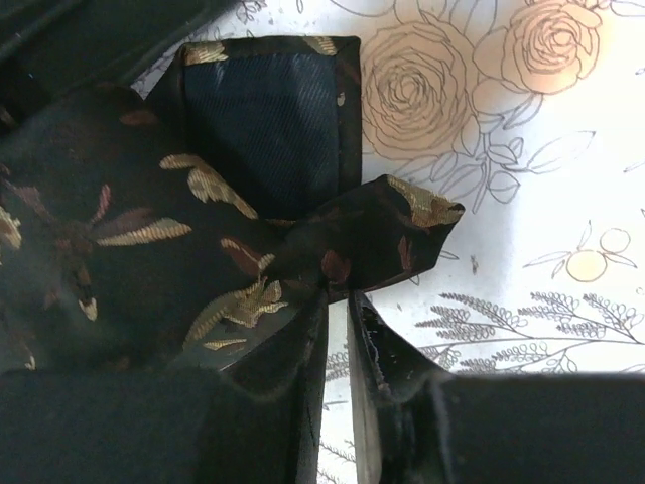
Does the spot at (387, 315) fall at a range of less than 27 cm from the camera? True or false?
true

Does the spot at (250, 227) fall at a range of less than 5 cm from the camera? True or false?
false

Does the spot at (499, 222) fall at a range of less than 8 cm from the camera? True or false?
false

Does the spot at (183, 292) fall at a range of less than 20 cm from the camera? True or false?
true

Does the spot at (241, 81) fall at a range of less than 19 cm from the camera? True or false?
true

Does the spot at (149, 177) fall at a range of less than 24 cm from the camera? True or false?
true

